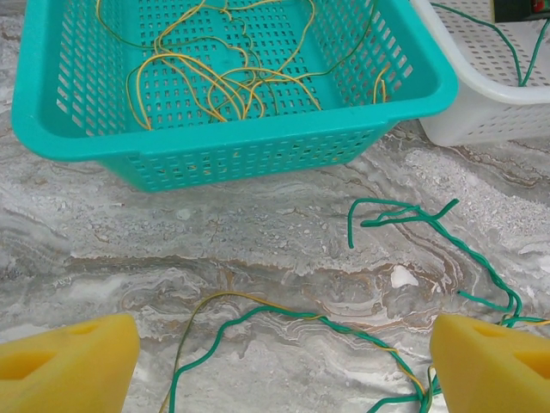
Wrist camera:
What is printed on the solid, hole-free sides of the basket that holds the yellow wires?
Its sides have holes.
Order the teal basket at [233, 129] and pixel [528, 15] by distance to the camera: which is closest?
teal basket at [233, 129]
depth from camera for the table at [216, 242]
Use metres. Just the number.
0.261
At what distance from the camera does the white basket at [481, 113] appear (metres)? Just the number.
0.252
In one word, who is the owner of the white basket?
Unknown
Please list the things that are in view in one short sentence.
A teal basket, a white basket, green and yellow wires, and two yellow gripper fingers are visible on a grey marbled surface.
